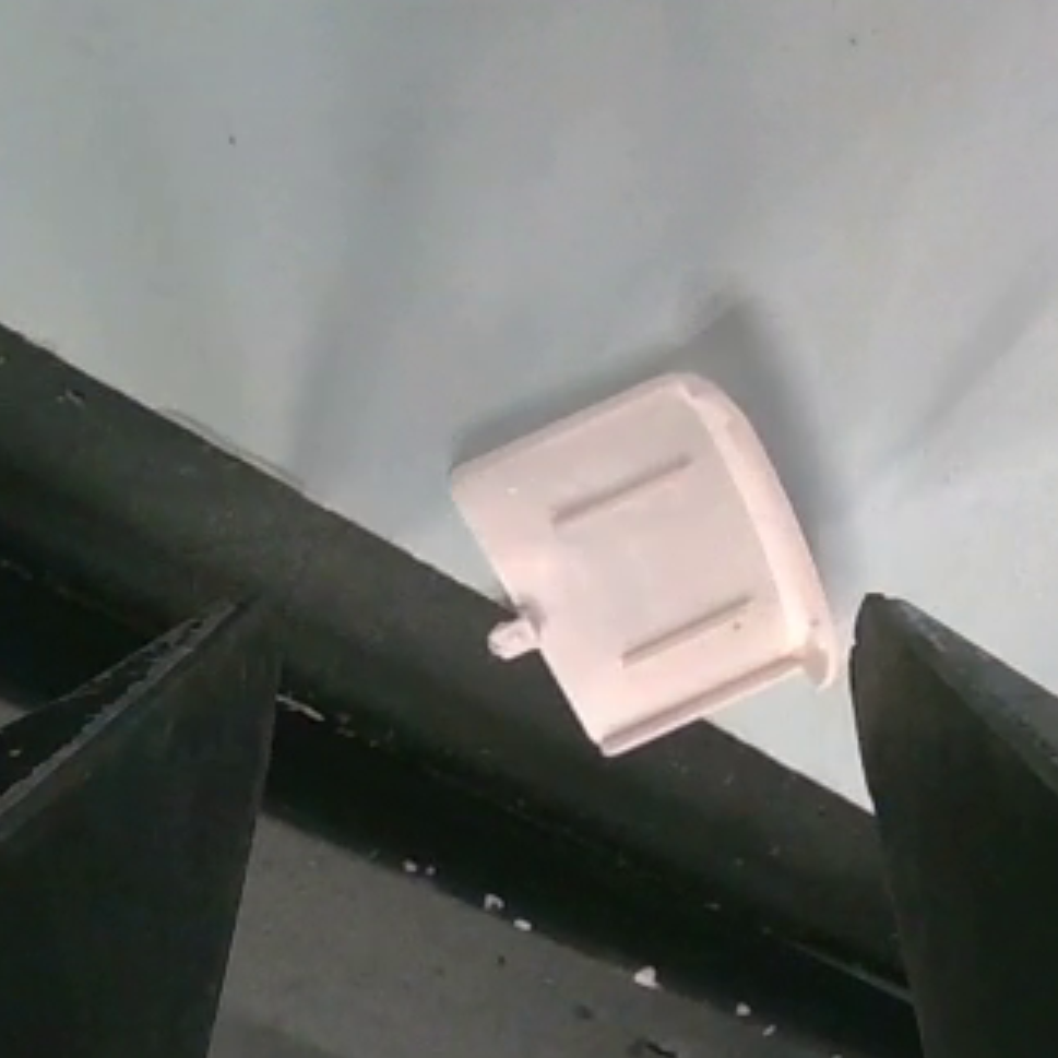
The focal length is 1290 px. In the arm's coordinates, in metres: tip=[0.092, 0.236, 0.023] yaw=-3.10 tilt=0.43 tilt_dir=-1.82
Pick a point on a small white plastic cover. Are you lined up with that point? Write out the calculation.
Small white plastic cover: at (640, 538)
Spot straight below the gripper: (548, 571)
Error right in the picture ≈ 0.012 m
Error up in the picture ≈ 0.003 m
Picture right, in the arm's axes = (cos(yaw), sin(yaw)) = (cos(-3.10), sin(-3.10)) = (-0.999, -0.042)
Picture up, in the arm's axes = (-sin(yaw), cos(yaw)) = (0.042, -0.999)
Move = error right × picture right + error up × picture up = 0.012 × (-0.999, -0.042) + 0.003 × (0.042, -0.999) = (-0.012, -0.004) m
Target = tip + move = (0.092, 0.236) + (-0.012, -0.004) = (0.080, 0.232) m
Distance to move = √((-0.012)² + (-0.004)²) = 0.013 m
Lined up (within 0.02 m)? 0.013 < 0.02, so yes
